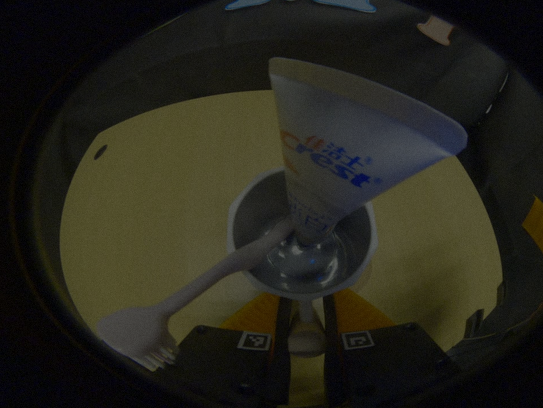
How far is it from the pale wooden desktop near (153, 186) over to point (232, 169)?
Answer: The distance is about 6.4 inches.
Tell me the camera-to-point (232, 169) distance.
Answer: That's 12.2 inches.
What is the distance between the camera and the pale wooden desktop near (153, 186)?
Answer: Somewhere near 11.7 inches.
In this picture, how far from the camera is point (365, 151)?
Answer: Around 1.5 inches.
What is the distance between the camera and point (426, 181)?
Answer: Maybe 12.5 inches.
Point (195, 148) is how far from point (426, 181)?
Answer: About 20.6 inches, straight-line.
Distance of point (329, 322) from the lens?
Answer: Its depth is about 3.1 inches.
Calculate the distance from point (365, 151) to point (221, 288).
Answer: About 9.9 inches.
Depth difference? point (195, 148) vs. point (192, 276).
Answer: I'd say 4.3 inches.
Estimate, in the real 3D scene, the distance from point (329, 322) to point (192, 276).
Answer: Roughly 8.4 inches.
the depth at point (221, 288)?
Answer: Looks like 8.7 inches.
